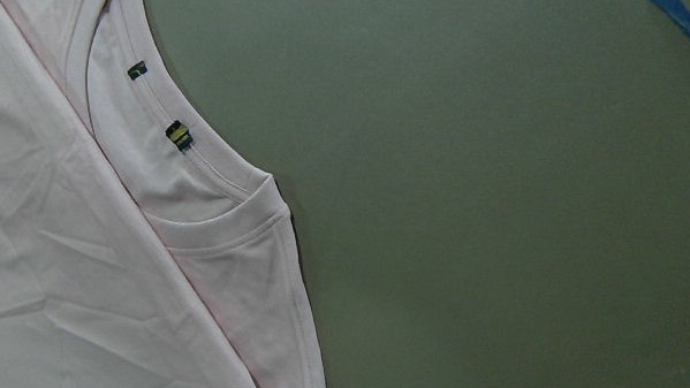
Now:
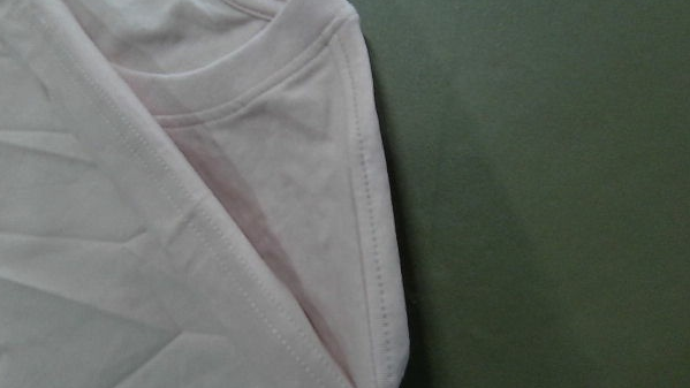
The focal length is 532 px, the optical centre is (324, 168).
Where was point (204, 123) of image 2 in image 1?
[193, 256]
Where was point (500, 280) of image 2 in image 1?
[355, 378]
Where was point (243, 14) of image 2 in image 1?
[220, 194]
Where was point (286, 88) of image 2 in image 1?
[245, 247]
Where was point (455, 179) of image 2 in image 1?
[336, 316]
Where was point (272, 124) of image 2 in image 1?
[234, 266]
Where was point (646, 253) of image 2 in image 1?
[433, 376]
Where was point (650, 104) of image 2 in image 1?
[445, 292]
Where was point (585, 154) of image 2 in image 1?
[408, 315]
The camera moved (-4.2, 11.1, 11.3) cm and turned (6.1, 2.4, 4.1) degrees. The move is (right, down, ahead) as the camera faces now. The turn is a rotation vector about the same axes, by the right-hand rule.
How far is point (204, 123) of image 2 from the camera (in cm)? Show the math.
Match in image 1: (193, 256)
Lens distortion: small
With the camera's turn undone = (193, 256) rotated by (-6.1, -2.4, -4.1) degrees = (174, 327)
Shift in y = 327 - 123 = 204 px
Pixels from centre = 327 - 168 = 159 px
Depth = (focal length * move down - pixels from centre * move ahead) / shift = (532 * 11.1 - 159 * 11.3) / 204 = (5905.2 - 1796.7) / 204 = 4108.5 / 204 = 20.1 cm
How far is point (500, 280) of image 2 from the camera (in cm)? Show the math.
Match in image 1: (355, 378)
Lens distortion: small
With the camera's turn undone = (355, 378) rotated by (-6.1, -2.4, -4.1) degrees = (351, 444)
Shift in y = 444 - 280 = 164 px
Pixels from centre = 444 - 168 = 276 px
Depth = (focal length * move down - pixels from centre * move ahead) / shift = (532 * 11.1 - 276 * 11.3) / 164 = (5905.2 - 3118.8) / 164 = 2786.4 / 164 = 17.0 cm
